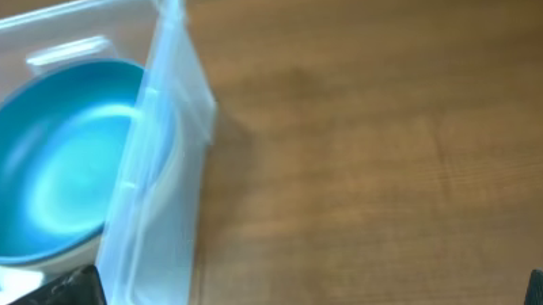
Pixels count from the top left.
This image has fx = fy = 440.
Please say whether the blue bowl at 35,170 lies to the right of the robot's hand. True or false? false
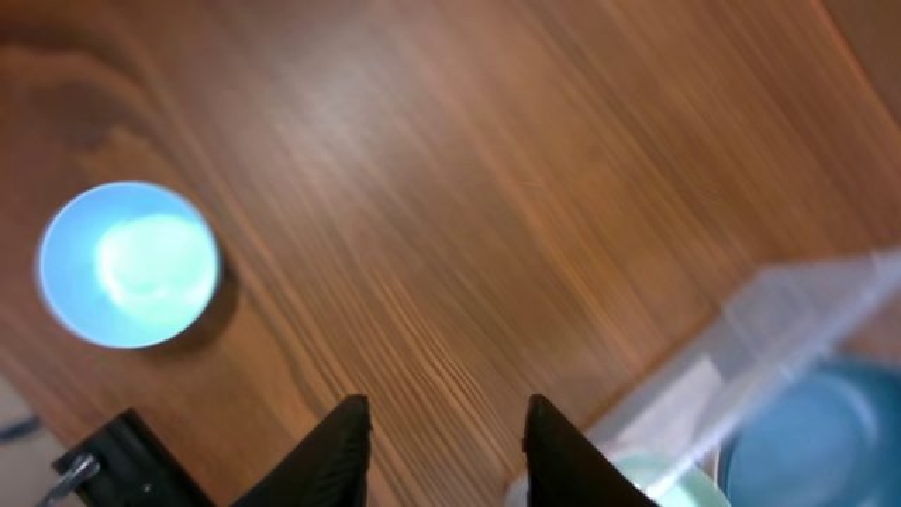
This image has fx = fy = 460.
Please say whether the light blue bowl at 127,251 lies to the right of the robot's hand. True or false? false
